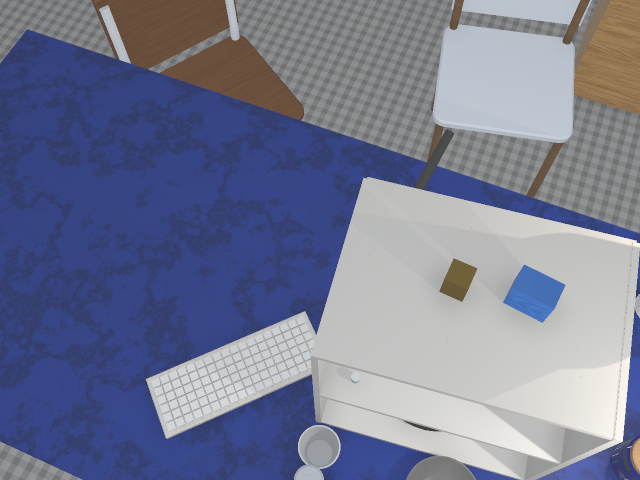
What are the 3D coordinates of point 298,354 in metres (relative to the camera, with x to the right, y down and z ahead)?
(-0.045, 0.238, 1.413)

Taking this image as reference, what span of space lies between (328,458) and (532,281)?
24.08 inches

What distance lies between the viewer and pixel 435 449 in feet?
4.362

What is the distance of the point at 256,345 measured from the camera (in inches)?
55.89

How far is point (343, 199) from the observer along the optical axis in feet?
5.216

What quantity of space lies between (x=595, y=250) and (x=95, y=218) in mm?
1090

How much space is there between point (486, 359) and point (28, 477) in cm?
174.7

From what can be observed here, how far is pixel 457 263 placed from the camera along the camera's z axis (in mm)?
953

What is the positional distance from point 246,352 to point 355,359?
1.692ft

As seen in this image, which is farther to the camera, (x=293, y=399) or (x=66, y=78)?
(x=66, y=78)

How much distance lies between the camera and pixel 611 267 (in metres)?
1.000

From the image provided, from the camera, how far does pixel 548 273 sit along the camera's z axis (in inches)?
39.26

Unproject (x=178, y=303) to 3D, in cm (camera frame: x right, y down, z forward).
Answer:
(-30.9, 13.8, 148.0)

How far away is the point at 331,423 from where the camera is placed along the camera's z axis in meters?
1.354

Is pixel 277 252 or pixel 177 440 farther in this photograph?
pixel 277 252

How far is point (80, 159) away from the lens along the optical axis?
1.646 m

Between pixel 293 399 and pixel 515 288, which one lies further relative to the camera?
pixel 293 399
